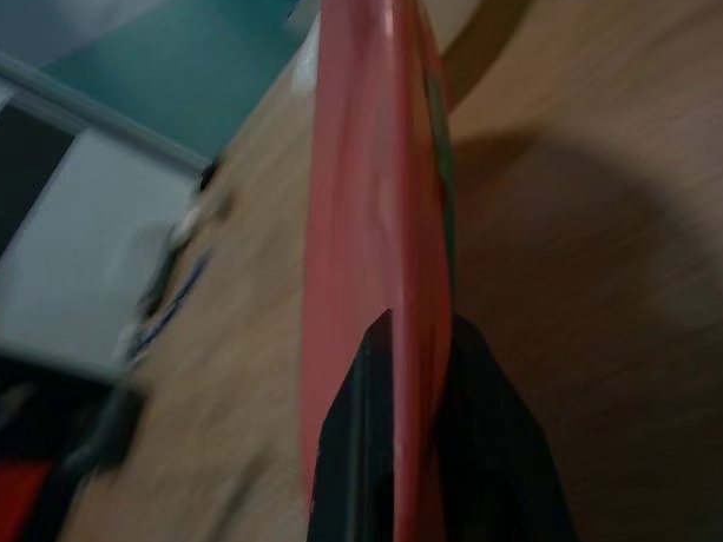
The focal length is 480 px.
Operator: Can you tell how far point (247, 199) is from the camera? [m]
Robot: 0.556 metres
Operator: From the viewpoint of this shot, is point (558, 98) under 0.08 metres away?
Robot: no
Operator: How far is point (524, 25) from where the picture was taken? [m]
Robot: 0.216 metres
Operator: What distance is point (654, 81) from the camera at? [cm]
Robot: 14.7 centimetres
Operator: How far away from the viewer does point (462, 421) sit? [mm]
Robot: 70 millimetres
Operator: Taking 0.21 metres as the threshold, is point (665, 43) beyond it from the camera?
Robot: no
